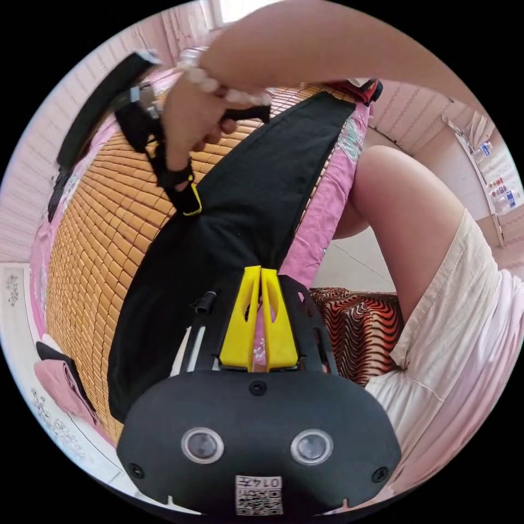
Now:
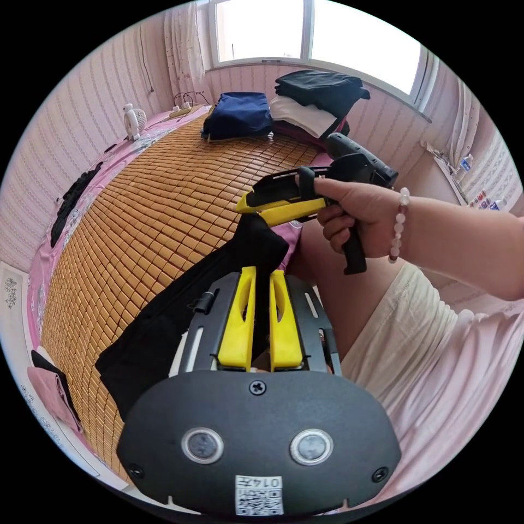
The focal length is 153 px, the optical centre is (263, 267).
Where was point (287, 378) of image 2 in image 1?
on the gripper
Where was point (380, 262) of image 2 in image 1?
[448, 201]
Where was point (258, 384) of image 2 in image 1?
on the gripper
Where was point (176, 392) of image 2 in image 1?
on the gripper
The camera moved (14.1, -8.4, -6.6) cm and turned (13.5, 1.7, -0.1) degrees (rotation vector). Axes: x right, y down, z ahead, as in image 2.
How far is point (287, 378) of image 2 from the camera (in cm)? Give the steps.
In image 1: it moves with the camera, so can't triangulate
Depth by eye ≈ 4.8 cm
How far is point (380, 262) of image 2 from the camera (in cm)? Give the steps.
In image 1: (448, 201)
Lens distortion: too large to triangulate
Depth by eye ≈ 24.7 cm
